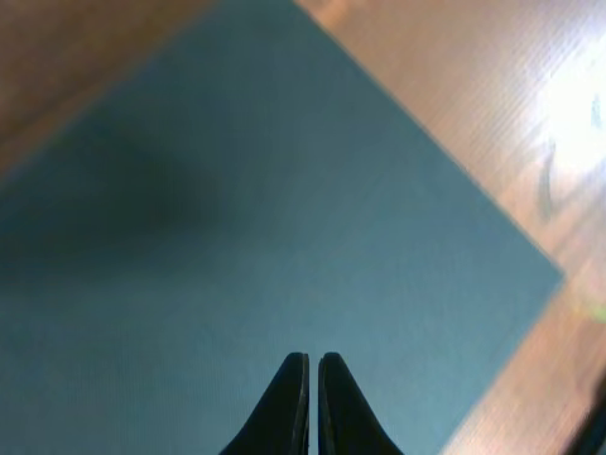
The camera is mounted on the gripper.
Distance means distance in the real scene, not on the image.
The Euclidean distance from the point at (x=59, y=413) to the point at (x=452, y=38) measures 0.33 metres.
Of the point at (x=452, y=38) and the point at (x=68, y=202), the more distant from the viewpoint is the point at (x=452, y=38).
The camera sees the point at (x=86, y=285) at a depth of 0.20 metres.
Between the point at (x=482, y=167) and the point at (x=4, y=412), the lens is nearest to the point at (x=4, y=412).
The point at (x=59, y=413) has a depth from the camera of 0.19 metres.
